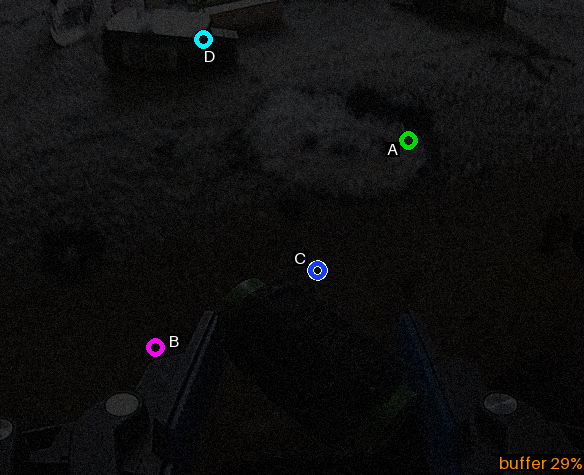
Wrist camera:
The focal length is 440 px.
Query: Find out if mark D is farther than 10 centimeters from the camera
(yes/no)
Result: Yes.
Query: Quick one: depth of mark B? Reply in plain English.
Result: Close to 17.3 centimeters.
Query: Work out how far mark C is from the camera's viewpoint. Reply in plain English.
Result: Approximately 18.3 centimeters.
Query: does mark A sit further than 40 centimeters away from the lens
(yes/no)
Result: No.
